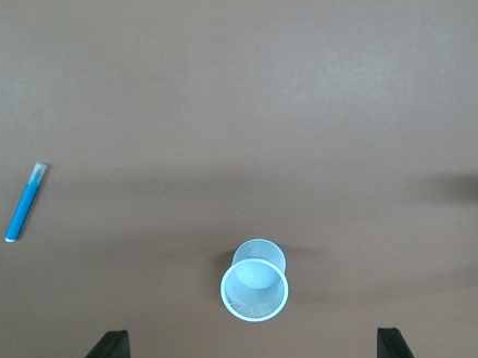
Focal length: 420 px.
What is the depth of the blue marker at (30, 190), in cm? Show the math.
Physical size: about 13.1 cm
Endpoints: (9, 241), (42, 163)
Size in pixels = sqrt((42 - 9)^2 + (241 - 163)^2) = 85 px
Distance = focal length * physical size / size in pixels = 420 * 13.1 / 85 = 64.7 cm
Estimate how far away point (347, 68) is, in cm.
60.6
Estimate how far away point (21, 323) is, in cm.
66.7
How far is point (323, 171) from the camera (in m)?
0.630
